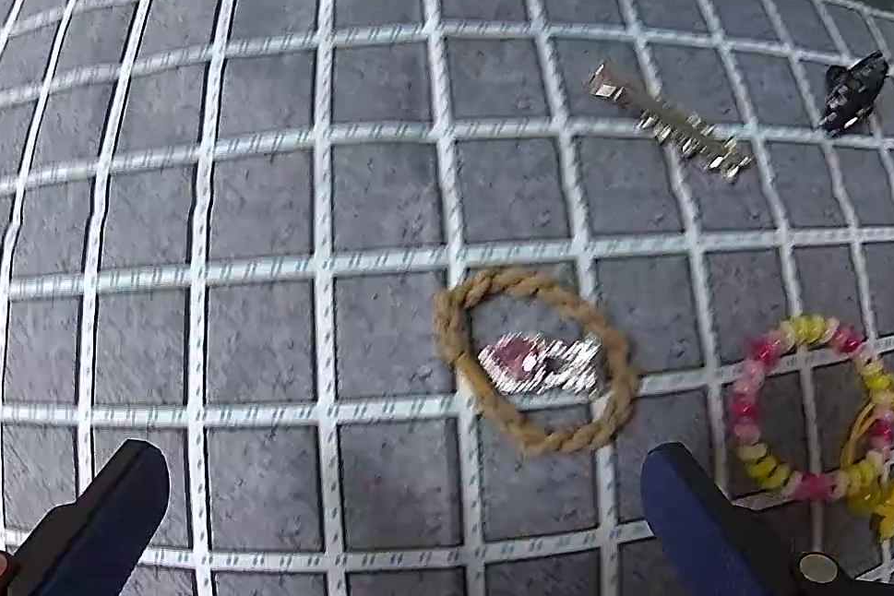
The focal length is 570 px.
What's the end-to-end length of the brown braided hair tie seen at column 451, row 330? About 6.2 cm
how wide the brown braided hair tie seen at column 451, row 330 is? About 4.4 cm
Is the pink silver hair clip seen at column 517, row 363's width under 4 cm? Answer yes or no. Yes
